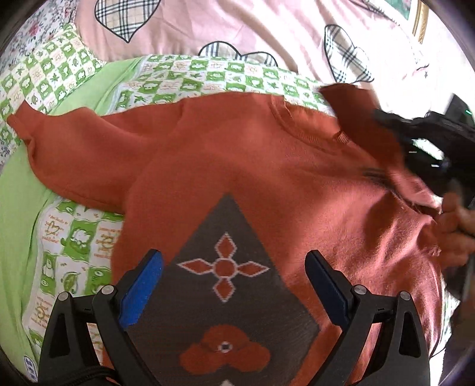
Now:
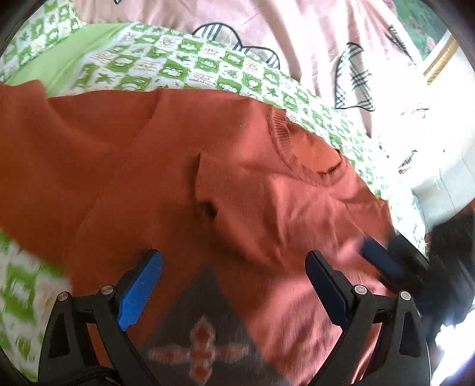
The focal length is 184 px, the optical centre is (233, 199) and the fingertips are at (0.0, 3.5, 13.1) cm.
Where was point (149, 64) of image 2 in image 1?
[171, 84]
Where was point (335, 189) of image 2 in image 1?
[344, 150]
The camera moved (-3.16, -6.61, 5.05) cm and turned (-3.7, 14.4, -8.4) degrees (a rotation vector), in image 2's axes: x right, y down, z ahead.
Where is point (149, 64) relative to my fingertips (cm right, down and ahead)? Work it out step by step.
Same point in image 1: (171, 84)
Lens distortion: too large to triangulate
Estimated depth: about 19.0 cm
Right of the camera: about -12.1 cm
Down from the camera: about -19.4 cm
From the fingertips = (right, down, depth) - fingertips = (-12.1, -19.4, 19.0) - (0.0, 3.5, 13.1) = (-12.1, -22.9, 5.9) cm
Would closing now pinch that exact spot? no
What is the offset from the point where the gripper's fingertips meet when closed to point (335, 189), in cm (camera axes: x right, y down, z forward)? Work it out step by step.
Same point in image 1: (344, 150)
Lens distortion: too large to triangulate
Estimated depth: about 28.5 cm
Right of the camera: about 17.8 cm
Down from the camera: about -1.8 cm
From the fingertips = (right, down, depth) - fingertips = (17.8, -1.8, 28.5) - (0.0, 3.5, 13.1) = (17.8, -5.3, 15.4) cm
Would closing now pinch that exact spot? no
